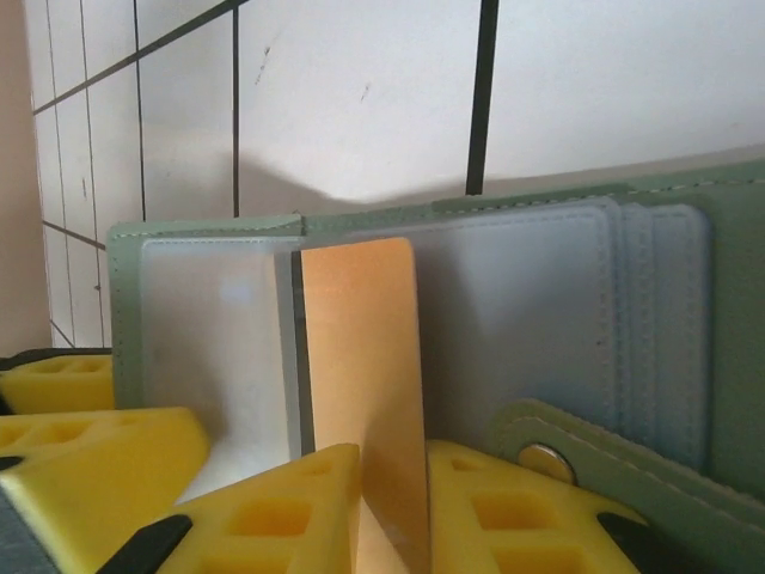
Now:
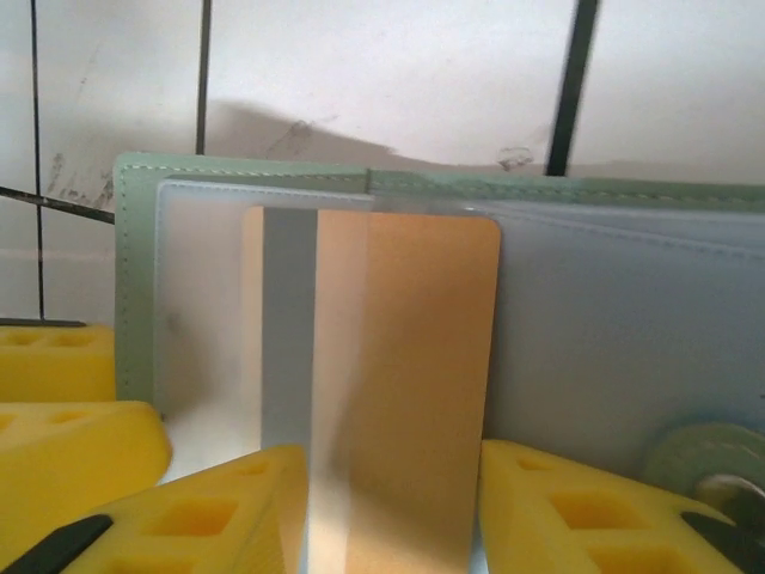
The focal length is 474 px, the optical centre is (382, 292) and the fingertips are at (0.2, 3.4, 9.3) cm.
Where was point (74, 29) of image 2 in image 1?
[161, 105]
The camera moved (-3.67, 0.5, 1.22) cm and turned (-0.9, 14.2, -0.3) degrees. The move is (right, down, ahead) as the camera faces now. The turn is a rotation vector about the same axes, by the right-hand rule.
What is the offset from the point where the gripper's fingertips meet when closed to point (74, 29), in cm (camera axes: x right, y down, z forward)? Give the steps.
Match in image 1: (161, 105)
Lens distortion: small
Corrected for the turn = (161, 105) rotated by (0.9, -14.2, 0.3) degrees = (-6, 62)
Parallax in x = -6 - 74 = -80 px
Pixels from centre = -6 - 382 = -388 px
Depth = (focal length · move right - pixels from centre · move ahead) / parallax = (474 · (-3.67) - (-388) · 1.22) / (-80) = (-1739.58 - (-473.36)) / (-80) = -1266.22 / (-80) = 15.8 cm
Right of the camera ≈ -10.4 cm
Down from the camera ≈ -8.8 cm
From the fingertips = (right, down, depth) - fingertips = (-10.4, -8.8, 15.8) - (0.2, 3.4, 9.3) = (-10.6, -12.2, 6.5) cm
Between the fingers? no
